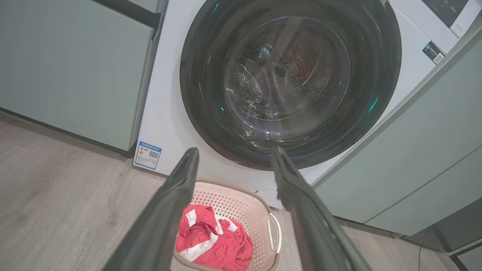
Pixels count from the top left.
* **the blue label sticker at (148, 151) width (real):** 0.07 metres
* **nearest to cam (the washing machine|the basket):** the washing machine
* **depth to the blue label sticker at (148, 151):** 0.59 metres
